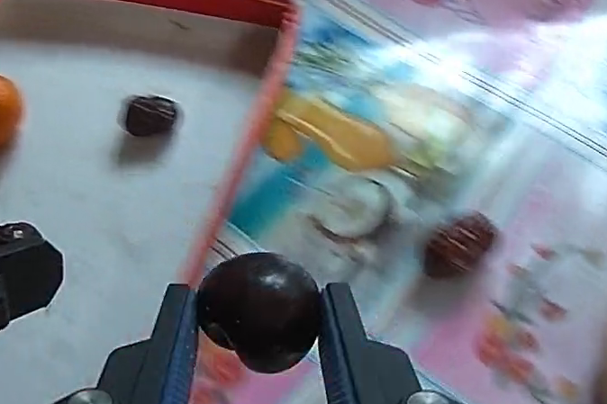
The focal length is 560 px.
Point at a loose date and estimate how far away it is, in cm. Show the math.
Position in the image: (459, 246)
Edges: (427, 276), (487, 216)
Size in the image = sqrt((487 - 427)**2 + (276 - 216)**2) = 85 px
True size ~ 3.1 cm
Distance = focal length * true size / size in the image = 560 * 3.1 / 85 = 20.4 cm
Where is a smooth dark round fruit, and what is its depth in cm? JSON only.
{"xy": [258, 310], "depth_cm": 11.1}
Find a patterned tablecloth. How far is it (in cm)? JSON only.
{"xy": [531, 3], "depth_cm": 28.0}
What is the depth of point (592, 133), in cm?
22.6
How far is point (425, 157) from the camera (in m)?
0.232
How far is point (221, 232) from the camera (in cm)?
22.3
